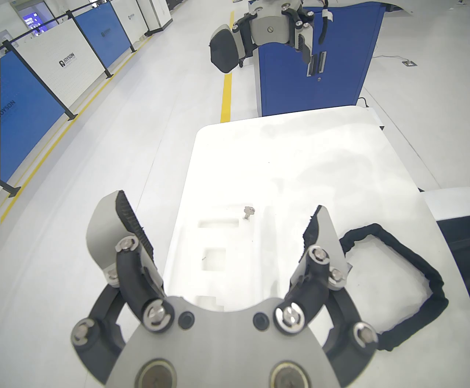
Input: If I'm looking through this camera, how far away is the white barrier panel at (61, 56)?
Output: 245.7 centimetres
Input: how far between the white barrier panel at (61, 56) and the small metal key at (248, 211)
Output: 401.2 centimetres
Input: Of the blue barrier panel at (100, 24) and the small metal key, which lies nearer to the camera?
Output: the small metal key
